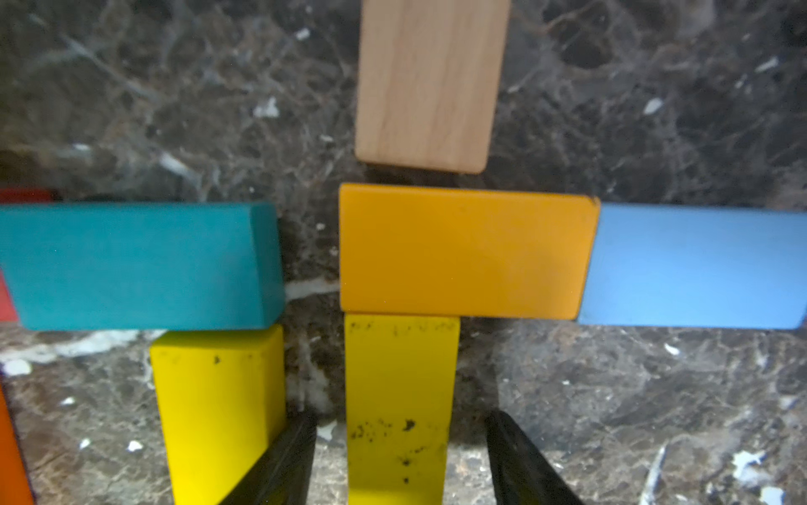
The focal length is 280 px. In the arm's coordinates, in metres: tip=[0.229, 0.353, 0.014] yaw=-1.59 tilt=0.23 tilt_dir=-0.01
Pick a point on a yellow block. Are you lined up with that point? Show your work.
Yellow block: pixel (401, 371)
Where the gripper would land: (401, 421)
Error right in the image: about -0.001 m
Error up in the image: about 0.027 m
Image right, in the arm's axes = (cos(yaw), sin(yaw)) = (cos(-1.59), sin(-1.59)) = (-0.019, -1.000)
Image up, in the arm's axes = (-sin(yaw), cos(yaw)) = (1.000, -0.019)
Move = error right * image right + error up * image up = -0.001 * (-0.019, -1.000) + 0.027 * (1.000, -0.019) = (0.027, 0.000) m
Goal = tip + move = (0.229, 0.353) + (0.027, 0.000) = (0.256, 0.353) m
Length of the move = sqrt(0.027^2 + 0.000^2) = 0.027 m
Lined up (within 0.02 m)? 0.027 >= 0.02, so no
